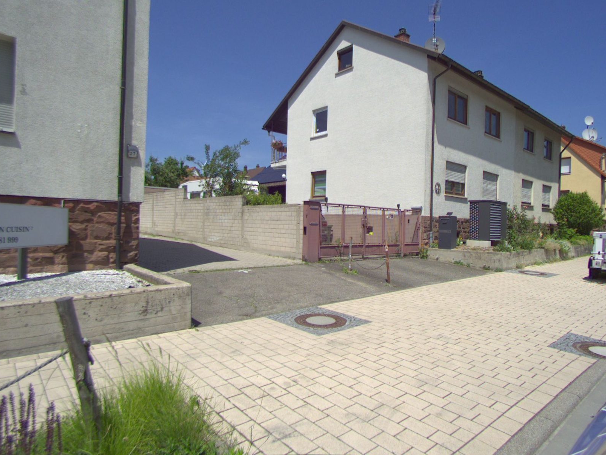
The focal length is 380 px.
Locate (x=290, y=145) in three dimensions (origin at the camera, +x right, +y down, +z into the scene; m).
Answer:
(-0.66, -4.21, 19.93)

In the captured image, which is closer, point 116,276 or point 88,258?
point 116,276

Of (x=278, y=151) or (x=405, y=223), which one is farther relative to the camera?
(x=278, y=151)

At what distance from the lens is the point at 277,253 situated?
1146 centimetres

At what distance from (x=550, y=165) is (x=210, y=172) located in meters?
20.0

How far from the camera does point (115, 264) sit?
7.07 metres

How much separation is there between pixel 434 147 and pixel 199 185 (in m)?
10.1

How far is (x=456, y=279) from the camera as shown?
375 inches

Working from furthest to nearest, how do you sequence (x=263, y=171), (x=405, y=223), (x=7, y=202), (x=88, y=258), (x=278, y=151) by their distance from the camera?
(x=263, y=171) > (x=278, y=151) > (x=405, y=223) > (x=88, y=258) > (x=7, y=202)

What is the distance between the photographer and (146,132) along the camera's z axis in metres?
7.35

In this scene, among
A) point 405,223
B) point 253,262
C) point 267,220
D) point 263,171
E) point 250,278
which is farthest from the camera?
point 263,171

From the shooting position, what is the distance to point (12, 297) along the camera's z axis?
4524 mm

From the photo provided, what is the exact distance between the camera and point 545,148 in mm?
21762

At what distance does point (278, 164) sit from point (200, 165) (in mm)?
5542

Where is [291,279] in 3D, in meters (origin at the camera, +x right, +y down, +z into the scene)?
(-0.25, 1.09, 8.20)

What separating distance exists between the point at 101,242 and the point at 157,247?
6567 mm

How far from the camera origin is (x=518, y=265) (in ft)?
40.3

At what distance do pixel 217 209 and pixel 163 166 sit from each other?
21492 millimetres

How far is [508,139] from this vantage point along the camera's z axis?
60.0 feet

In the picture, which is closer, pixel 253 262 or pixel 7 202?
pixel 7 202

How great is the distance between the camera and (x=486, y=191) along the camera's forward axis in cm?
1720

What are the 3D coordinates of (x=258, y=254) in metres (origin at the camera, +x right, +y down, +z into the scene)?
(-1.36, 0.82, 11.64)

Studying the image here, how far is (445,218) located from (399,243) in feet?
6.41
